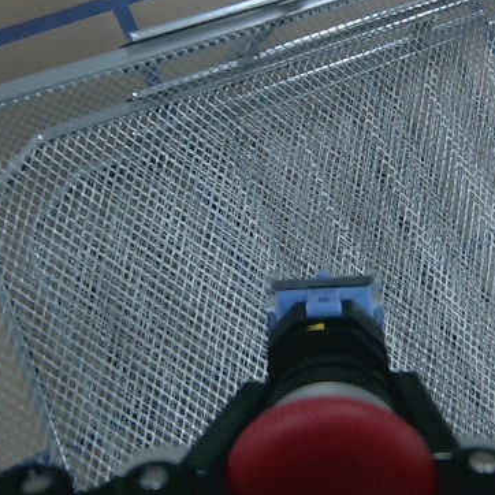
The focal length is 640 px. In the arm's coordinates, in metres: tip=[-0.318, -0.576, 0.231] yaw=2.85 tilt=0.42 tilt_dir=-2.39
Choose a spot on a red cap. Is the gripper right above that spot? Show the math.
Red cap: pixel (334, 451)
Going straight down, the gripper lands at: (324, 410)
Offset right in the image ~ -0.010 m
Offset up in the image ~ -0.004 m
Image right, in the arm's axes = (cos(yaw), sin(yaw)) = (cos(2.85), sin(2.85)) = (-0.958, 0.287)
Image up, in the arm's axes = (-sin(yaw), cos(yaw)) = (-0.287, -0.958)
Move = offset right * image right + offset up * image up = -0.010 * (-0.958, 0.287) + (-0.004) * (-0.287, -0.958) = (0.011, 0.001) m
Target = tip + move = (-0.318, -0.576) + (0.011, 0.001) = (-0.307, -0.575) m
Distance to move = sqrt(0.011**2 + 0.001**2) = 0.011 m
Lined up (within 0.02 m)? 0.011 < 0.02, so yes
